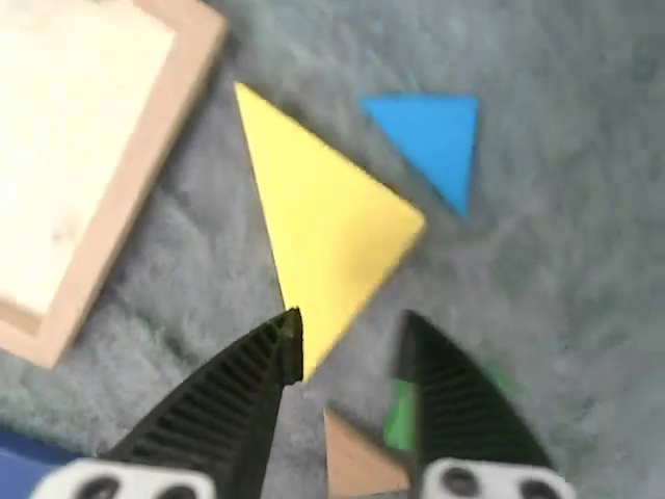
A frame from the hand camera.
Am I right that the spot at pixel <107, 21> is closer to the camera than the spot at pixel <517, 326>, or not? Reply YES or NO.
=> YES
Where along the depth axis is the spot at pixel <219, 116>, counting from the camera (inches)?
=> 12.6
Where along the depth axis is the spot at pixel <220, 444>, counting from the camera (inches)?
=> 4.6
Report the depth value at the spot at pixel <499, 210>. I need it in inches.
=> 13.1
